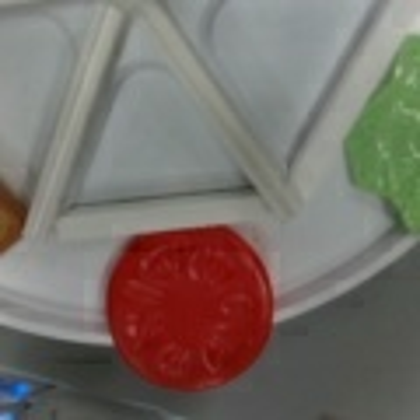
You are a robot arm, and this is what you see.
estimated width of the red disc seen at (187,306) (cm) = 6.2
